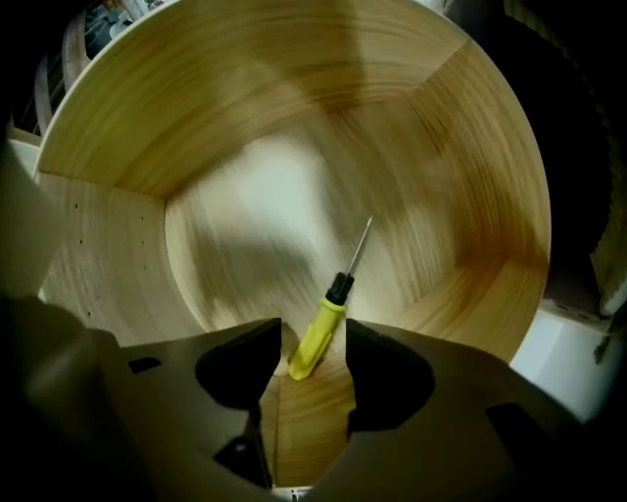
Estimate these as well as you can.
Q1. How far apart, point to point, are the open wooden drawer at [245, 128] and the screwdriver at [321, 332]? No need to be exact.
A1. 6in

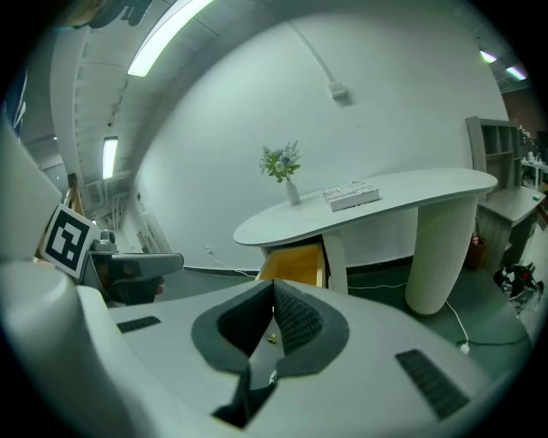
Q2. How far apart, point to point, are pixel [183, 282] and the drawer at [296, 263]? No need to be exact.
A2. 84in

